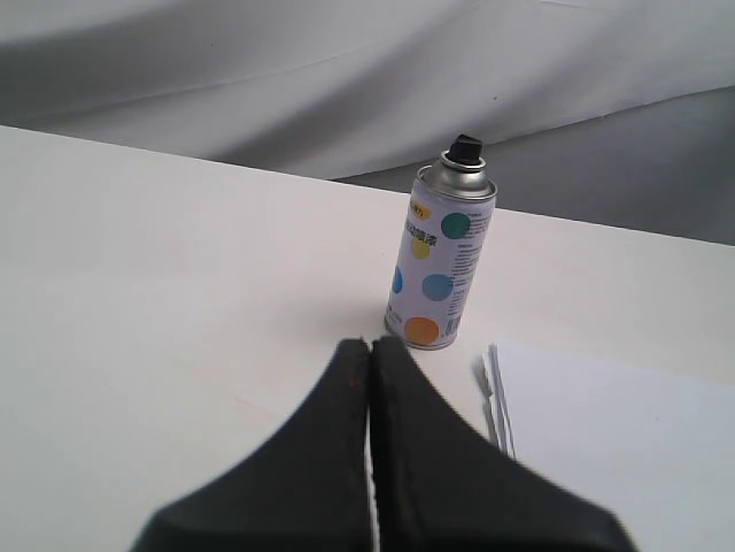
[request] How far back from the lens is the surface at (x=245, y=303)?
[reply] About 455 millimeters from the camera.
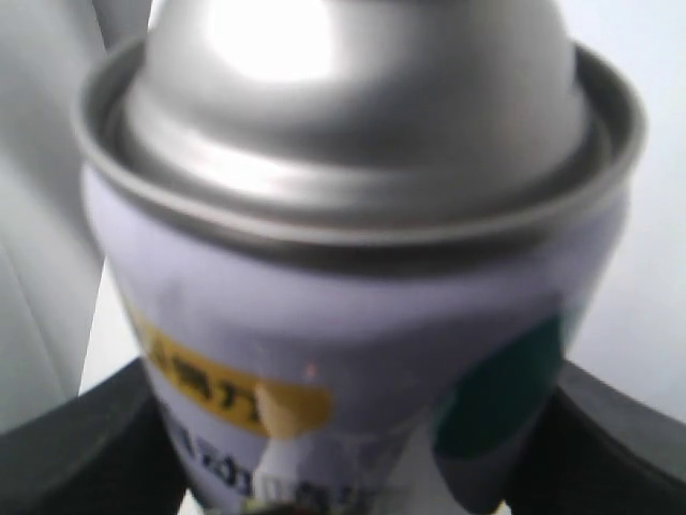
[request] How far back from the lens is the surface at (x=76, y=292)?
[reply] About 734 millimeters from the camera.
